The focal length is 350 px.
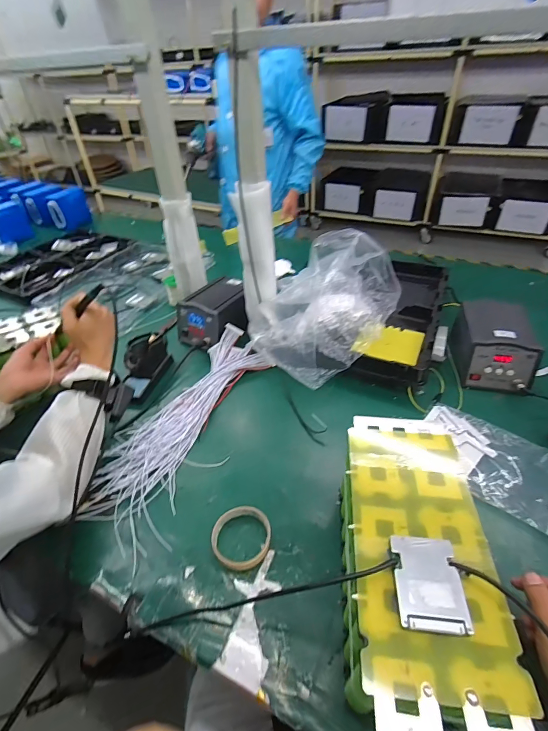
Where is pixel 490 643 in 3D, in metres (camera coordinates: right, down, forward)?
(0.190, 0.244, 0.312)

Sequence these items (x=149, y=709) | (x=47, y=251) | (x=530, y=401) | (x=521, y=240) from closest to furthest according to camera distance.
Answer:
(x=530, y=401) < (x=149, y=709) < (x=47, y=251) < (x=521, y=240)

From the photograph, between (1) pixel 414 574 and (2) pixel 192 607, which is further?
(2) pixel 192 607

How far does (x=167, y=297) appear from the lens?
1.045 m

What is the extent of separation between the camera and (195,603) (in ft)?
1.516

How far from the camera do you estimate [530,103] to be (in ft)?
6.083

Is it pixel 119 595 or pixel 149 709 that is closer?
pixel 119 595

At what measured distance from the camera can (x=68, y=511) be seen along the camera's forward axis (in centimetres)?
48.5

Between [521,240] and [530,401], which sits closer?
[530,401]

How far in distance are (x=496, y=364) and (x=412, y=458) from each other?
0.378m

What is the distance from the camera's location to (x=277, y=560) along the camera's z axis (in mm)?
495

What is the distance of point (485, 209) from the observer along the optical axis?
222.7 centimetres

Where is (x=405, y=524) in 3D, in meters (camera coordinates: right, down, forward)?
(0.145, 0.175, 0.393)

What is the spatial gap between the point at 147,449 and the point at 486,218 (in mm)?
2534

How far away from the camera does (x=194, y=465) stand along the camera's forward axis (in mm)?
599

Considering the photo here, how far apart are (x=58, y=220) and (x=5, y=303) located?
45.7 centimetres

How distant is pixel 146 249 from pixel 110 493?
98.0 centimetres

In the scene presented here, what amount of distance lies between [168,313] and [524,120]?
2.206 m

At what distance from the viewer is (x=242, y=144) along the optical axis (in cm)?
59.2

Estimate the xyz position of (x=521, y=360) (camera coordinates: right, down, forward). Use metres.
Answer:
(0.471, -0.010, 0.676)

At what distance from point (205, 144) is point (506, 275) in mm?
1164

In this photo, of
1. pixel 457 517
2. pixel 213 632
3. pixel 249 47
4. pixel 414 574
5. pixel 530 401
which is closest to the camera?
pixel 414 574

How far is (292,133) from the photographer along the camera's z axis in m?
1.265
